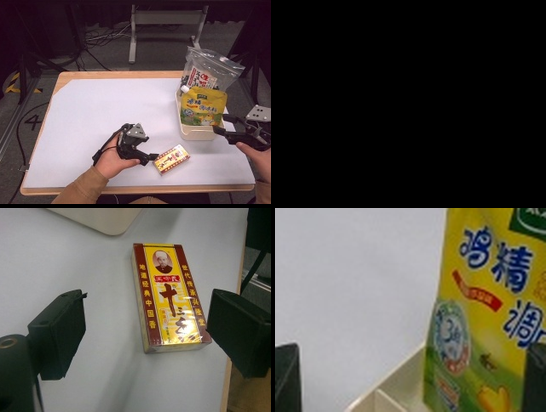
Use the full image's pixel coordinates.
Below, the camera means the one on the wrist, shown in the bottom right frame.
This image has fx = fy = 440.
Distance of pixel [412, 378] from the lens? 29.6 cm
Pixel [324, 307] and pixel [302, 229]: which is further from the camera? pixel [302, 229]
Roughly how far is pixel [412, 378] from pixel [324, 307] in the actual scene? 13.0 cm
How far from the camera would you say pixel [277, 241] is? 45.2 cm
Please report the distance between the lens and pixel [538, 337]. 19.5 cm
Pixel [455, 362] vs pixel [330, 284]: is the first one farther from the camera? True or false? false
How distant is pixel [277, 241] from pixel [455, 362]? 27.7 cm
